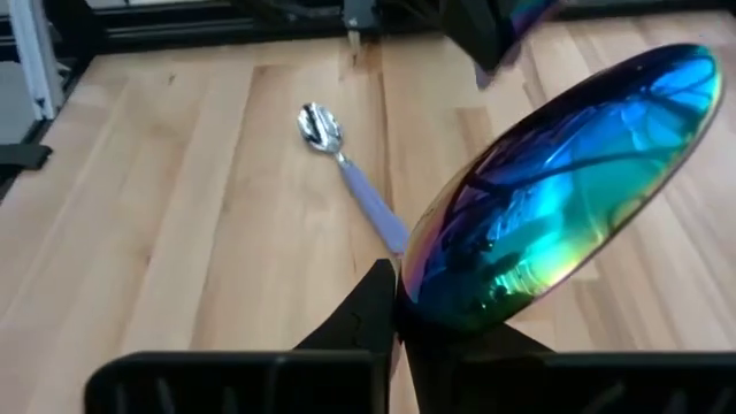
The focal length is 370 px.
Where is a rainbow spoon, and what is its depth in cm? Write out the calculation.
Pixel: (533, 207)
Opposite edges: (408, 312), (714, 57)
Span in pixels = sqrt((714 - 408)^2 + (312 - 57)^2) = 398 px
Actual span: about 6.9 cm
Depth = focal length * actual span / span in pixels = 370 * 6.9 / 398 = 6.4 cm
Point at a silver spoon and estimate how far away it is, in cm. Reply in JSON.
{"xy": [320, 130], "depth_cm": 32.6}
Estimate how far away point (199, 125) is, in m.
0.355
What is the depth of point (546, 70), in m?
0.370
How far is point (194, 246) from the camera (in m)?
0.279
